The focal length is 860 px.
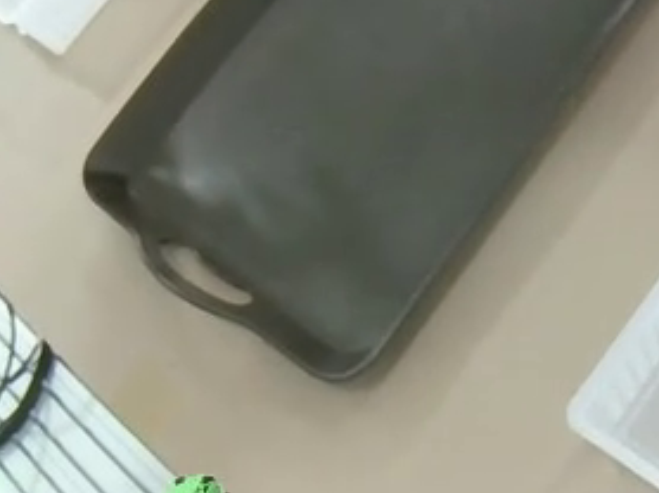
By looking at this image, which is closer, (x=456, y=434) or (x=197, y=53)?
(x=456, y=434)

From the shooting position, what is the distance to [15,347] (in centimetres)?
81.0

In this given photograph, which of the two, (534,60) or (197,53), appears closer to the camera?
(534,60)

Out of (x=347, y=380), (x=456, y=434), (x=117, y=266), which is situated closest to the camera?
(x=456, y=434)

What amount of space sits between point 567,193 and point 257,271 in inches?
8.05

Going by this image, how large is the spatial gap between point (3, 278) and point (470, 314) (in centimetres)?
38.0

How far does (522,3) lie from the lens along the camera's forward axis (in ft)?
1.832

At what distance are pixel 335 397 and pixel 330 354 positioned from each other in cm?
2.6

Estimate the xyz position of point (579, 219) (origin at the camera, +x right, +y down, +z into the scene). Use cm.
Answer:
(14.6, -1.7, 49.0)

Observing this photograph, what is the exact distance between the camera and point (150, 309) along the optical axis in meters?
0.588

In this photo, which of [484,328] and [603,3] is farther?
[603,3]

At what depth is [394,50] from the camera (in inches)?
22.92

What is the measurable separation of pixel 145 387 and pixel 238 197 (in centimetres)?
14.3

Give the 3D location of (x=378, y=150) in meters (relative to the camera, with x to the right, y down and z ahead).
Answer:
(0.031, -0.062, 0.558)

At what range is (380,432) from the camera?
1.611 feet

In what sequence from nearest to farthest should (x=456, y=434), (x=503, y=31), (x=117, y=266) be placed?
(x=456, y=434), (x=503, y=31), (x=117, y=266)

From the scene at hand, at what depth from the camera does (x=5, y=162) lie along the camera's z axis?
0.704 meters

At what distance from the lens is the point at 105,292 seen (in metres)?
0.608

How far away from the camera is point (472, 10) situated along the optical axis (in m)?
0.571

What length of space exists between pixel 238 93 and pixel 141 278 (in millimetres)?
150

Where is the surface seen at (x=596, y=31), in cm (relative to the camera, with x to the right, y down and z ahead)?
(17.0, -14.2, 52.9)

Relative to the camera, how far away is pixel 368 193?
0.548 m

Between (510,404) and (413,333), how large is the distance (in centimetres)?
7.4
